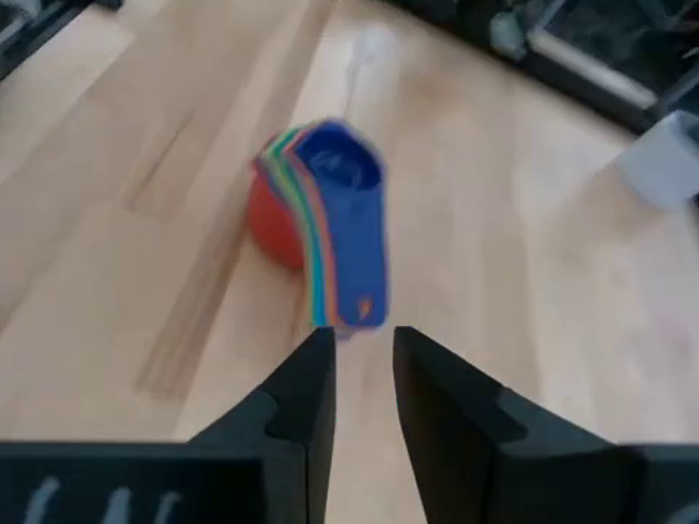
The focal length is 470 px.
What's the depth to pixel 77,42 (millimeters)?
337 millimeters.

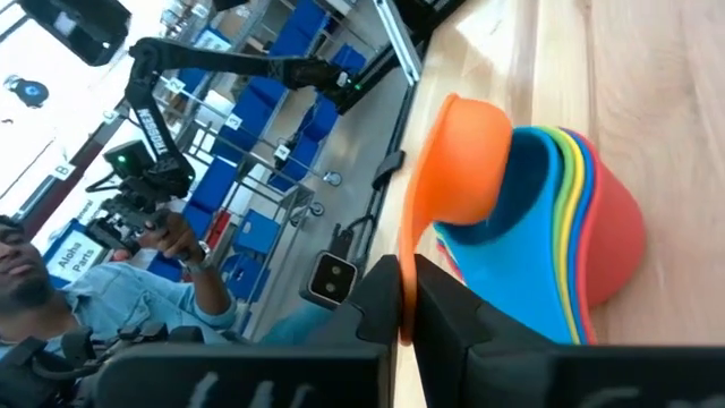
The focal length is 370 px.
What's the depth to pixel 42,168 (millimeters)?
2831 millimeters.

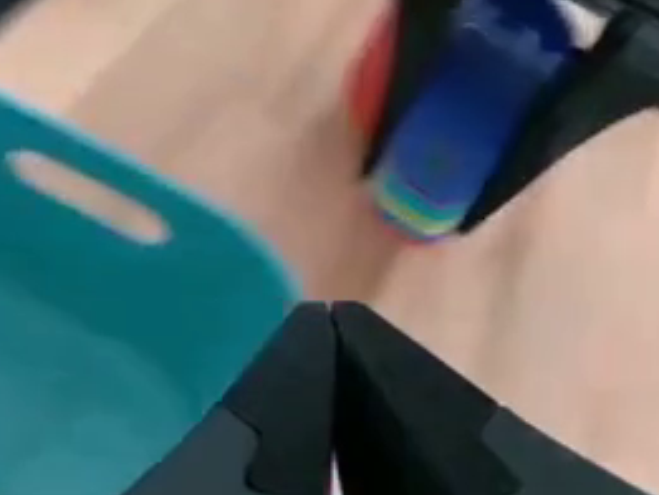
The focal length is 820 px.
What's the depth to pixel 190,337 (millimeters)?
253 millimeters.

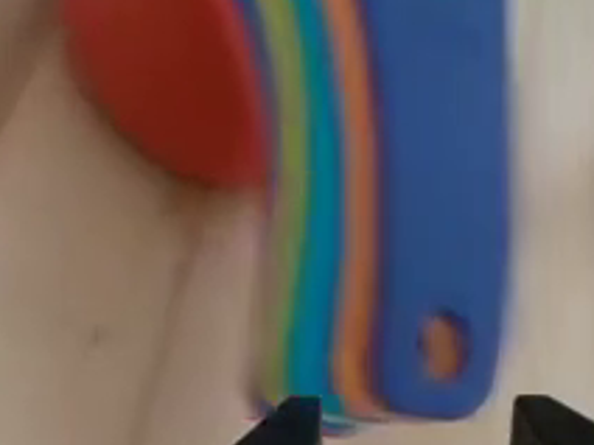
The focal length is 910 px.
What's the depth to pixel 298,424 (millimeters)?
95 millimeters.

